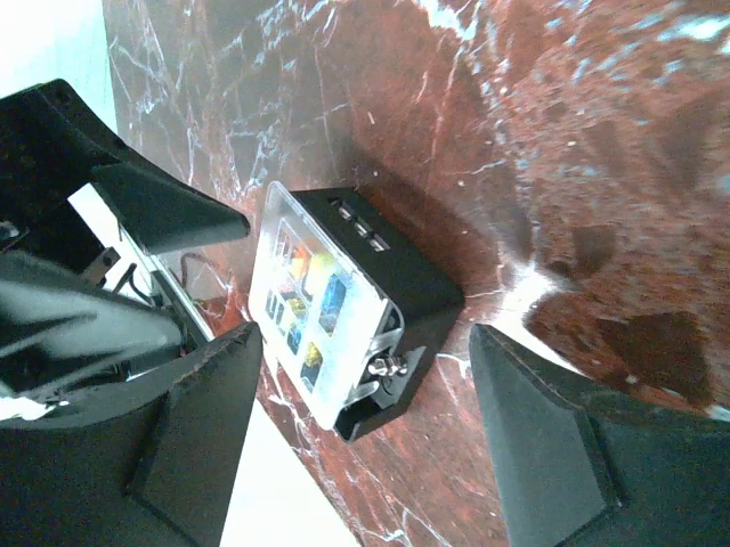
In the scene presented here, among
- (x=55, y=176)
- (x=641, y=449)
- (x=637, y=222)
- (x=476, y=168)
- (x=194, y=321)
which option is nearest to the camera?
(x=641, y=449)

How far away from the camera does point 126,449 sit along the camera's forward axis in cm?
6.8

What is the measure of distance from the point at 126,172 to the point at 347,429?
0.171 metres

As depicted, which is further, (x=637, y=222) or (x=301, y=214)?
(x=301, y=214)

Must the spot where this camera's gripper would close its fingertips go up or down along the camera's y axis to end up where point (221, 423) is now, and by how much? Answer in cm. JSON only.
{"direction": "down", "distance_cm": 1.9}

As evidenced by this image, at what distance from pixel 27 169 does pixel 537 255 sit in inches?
9.05

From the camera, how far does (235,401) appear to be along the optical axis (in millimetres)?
122

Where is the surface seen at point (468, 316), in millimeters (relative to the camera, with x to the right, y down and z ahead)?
(38, 15, 172)

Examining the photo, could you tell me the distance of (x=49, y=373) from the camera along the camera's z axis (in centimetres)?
18.8

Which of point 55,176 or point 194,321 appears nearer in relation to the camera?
point 55,176

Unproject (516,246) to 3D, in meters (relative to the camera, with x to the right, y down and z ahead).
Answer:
(0.049, -0.010, 0.149)

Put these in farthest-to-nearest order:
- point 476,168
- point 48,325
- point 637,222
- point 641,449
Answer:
point 48,325, point 476,168, point 637,222, point 641,449

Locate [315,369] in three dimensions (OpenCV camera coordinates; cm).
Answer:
(-2.3, 4.1, 19.8)

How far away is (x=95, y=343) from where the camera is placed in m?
0.184

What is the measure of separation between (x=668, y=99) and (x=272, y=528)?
0.444 meters

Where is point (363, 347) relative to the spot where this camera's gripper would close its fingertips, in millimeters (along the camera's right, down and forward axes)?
(4, 8, 19)

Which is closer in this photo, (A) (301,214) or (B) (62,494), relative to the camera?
(B) (62,494)

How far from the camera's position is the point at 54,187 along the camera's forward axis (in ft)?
0.723

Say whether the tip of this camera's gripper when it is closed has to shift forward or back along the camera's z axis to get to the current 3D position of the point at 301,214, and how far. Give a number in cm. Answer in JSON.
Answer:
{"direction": "forward", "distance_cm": 3.8}

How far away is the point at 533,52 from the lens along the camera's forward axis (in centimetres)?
13.1

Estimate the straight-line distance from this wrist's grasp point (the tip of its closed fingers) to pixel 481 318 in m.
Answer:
0.052

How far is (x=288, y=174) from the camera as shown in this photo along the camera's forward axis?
25.9 cm

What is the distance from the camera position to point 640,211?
0.386 feet

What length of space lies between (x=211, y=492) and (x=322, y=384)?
0.093 meters

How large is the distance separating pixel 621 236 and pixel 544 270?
2.6 centimetres

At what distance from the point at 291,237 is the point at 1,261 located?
0.107 m

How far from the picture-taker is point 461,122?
0.157 metres
